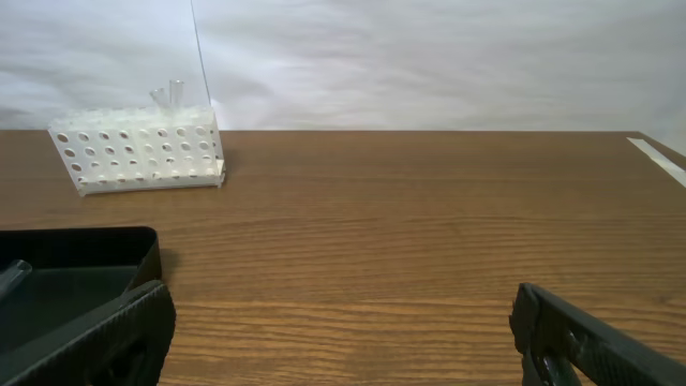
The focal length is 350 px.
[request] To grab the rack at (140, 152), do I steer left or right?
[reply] Left.
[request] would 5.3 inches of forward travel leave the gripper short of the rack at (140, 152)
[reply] Yes.
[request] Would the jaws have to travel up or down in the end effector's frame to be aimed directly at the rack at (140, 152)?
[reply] Down.
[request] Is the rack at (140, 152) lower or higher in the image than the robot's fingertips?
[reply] Higher.
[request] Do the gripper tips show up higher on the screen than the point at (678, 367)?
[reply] Yes.
